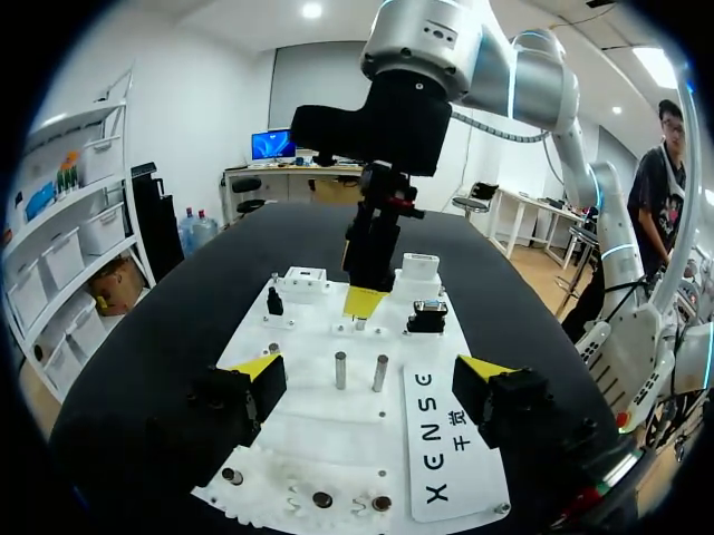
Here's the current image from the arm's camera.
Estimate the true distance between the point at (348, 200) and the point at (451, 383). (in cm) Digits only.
160.4
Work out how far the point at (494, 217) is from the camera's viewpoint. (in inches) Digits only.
96.4
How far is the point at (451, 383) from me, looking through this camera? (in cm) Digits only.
18.7
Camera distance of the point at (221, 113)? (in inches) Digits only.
66.4
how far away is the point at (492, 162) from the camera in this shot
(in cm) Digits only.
223.6
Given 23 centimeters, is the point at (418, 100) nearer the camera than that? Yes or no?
Yes
